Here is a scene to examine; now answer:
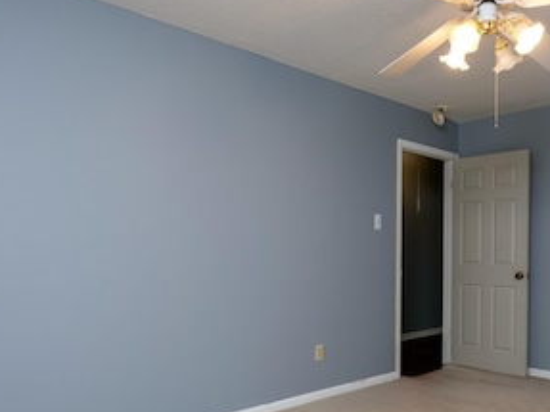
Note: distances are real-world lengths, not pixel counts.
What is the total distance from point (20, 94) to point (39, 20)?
1.31 feet

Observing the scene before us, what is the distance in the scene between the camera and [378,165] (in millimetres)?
4458

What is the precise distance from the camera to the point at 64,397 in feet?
9.46

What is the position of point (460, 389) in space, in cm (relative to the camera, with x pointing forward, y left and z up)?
(395, -153, -151)

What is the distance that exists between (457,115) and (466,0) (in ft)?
9.97

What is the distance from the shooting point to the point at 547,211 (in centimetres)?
436

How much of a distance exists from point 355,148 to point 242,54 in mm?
1174

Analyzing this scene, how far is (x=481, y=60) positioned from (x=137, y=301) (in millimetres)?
2712

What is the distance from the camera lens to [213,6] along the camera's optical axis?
10.2 feet

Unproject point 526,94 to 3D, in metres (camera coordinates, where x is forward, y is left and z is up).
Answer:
(4.18, -2.12, 0.93)

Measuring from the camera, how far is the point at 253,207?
3.67m

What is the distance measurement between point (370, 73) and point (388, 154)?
833 mm

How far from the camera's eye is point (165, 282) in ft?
10.7

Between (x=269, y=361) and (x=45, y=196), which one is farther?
(x=269, y=361)

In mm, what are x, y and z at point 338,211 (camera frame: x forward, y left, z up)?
(4148, -532, -56)

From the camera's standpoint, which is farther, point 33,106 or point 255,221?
point 255,221

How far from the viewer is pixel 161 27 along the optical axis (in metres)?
3.39

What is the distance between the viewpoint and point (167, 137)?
335 cm

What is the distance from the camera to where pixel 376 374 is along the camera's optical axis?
14.1 feet

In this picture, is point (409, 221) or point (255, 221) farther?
point (409, 221)

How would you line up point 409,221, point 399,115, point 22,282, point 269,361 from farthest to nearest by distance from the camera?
1. point 409,221
2. point 399,115
3. point 269,361
4. point 22,282

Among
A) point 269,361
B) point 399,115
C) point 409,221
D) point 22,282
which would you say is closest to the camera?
point 22,282

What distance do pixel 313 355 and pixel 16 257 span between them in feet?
6.77
